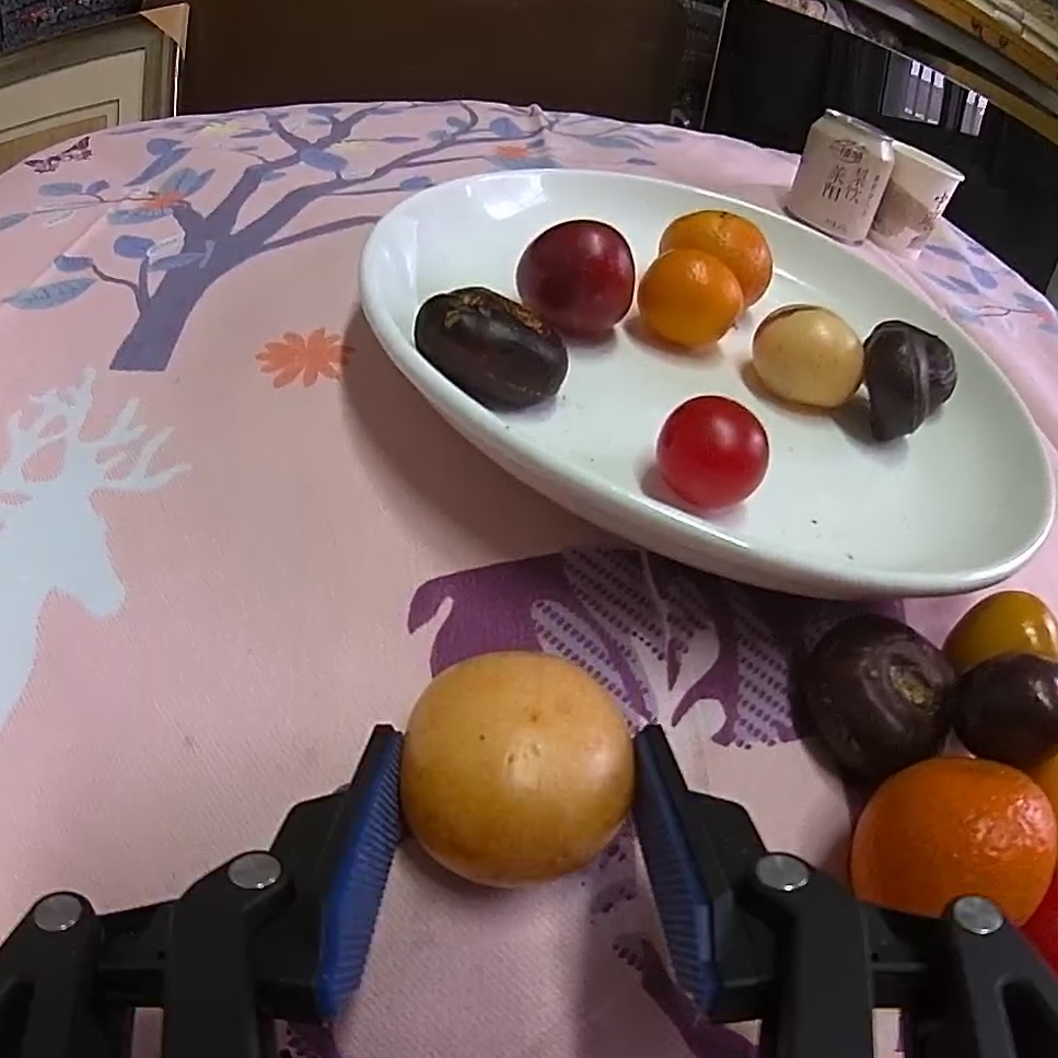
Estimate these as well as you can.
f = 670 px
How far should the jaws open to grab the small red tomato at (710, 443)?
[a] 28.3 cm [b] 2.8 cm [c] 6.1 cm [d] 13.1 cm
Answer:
b
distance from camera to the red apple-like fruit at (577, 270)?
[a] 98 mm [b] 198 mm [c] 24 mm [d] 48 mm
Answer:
b
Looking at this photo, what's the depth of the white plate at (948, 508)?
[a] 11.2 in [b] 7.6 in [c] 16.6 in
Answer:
b
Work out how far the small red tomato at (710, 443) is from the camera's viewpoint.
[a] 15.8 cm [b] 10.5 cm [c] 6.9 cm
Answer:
a
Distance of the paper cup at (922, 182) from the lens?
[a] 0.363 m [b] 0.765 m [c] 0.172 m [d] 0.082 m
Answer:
a
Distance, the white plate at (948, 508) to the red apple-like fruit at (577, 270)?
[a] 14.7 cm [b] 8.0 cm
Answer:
a
